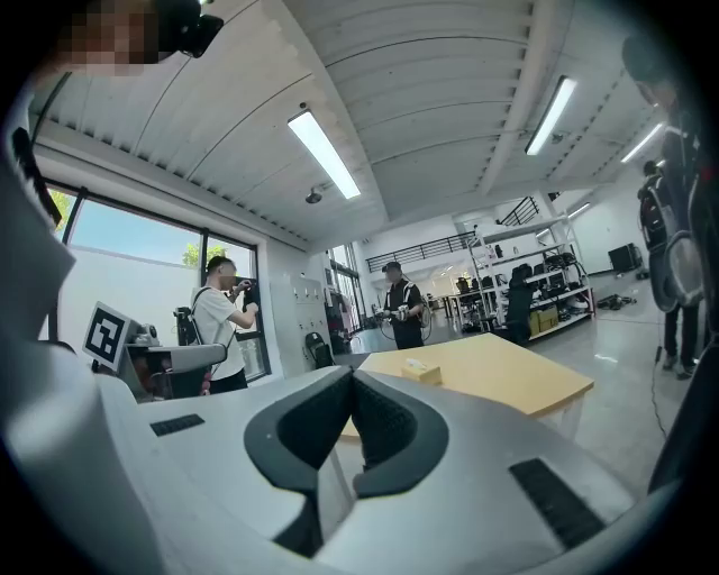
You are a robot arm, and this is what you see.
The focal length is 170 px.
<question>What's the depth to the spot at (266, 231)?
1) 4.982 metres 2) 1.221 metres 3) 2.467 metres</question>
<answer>3</answer>
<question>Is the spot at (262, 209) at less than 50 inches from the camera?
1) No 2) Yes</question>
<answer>1</answer>
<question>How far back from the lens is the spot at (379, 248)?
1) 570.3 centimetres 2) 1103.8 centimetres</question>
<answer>1</answer>
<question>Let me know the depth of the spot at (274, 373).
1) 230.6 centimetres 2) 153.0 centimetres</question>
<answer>1</answer>
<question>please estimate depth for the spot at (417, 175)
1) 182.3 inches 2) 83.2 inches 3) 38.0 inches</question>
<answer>2</answer>
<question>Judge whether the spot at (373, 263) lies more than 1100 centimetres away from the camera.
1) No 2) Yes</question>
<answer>1</answer>
